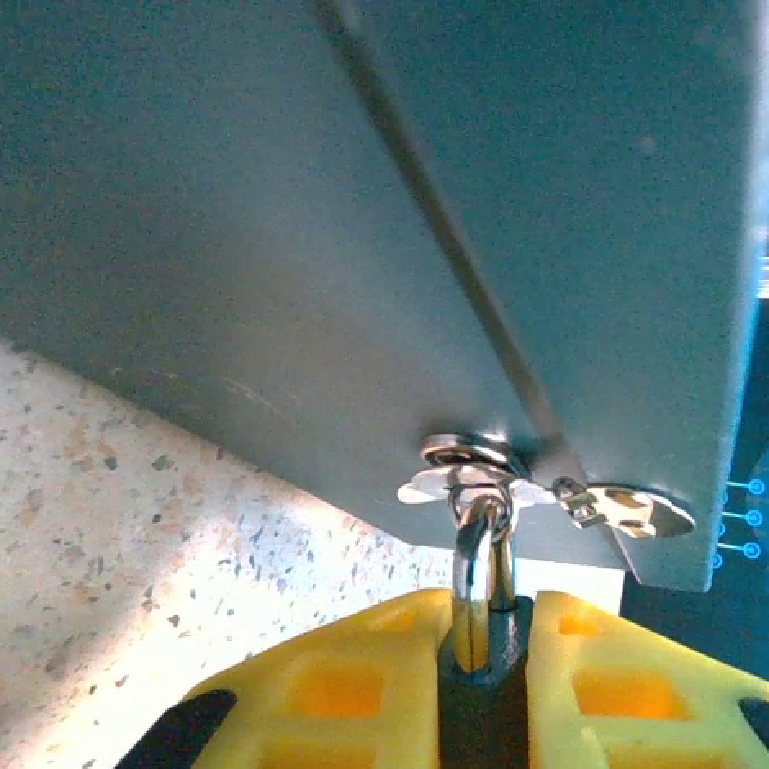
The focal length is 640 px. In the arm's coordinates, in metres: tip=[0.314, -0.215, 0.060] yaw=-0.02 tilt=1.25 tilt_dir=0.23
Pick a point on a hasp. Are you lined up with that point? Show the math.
Hasp: at (473, 468)
Spot straight below the gripper: (211, 567)
Error right in the picture: about -0.002 m
Error up in the picture: about 0.025 m
Picture right, in the arm's axes = (cos(yaw), sin(yaw)) = (cos(-0.02), sin(-0.02)) = (1.000, -0.020)
Picture up, in the arm's axes = (-sin(yaw), cos(yaw)) = (0.020, 1.000)
Move = error right * picture right + error up * picture up = -0.002 * (1.000, -0.020) + 0.025 * (0.020, 1.000) = (-0.002, 0.025) m
Target = tip + move = (0.314, -0.215) + (-0.002, 0.025) = (0.312, -0.190) m
Distance to move = sqrt((-0.002)^2 + 0.025^2) = 0.025 m
Lined up (within 0.02 m)? 0.025 >= 0.02, so no
